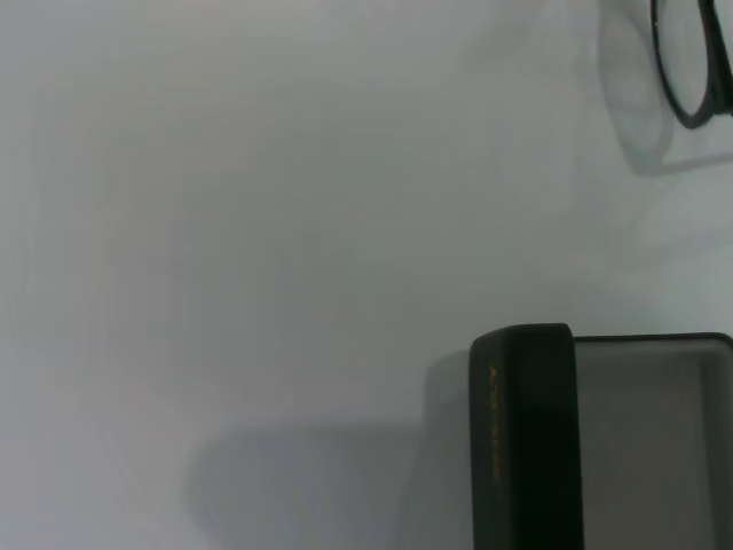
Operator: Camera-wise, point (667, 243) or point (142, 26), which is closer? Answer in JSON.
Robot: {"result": "point (667, 243)"}
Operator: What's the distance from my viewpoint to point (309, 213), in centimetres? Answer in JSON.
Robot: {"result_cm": 27.3}
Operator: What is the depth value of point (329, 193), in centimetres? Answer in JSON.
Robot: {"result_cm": 27.3}
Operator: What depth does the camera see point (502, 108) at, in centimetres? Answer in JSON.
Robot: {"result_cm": 26.2}
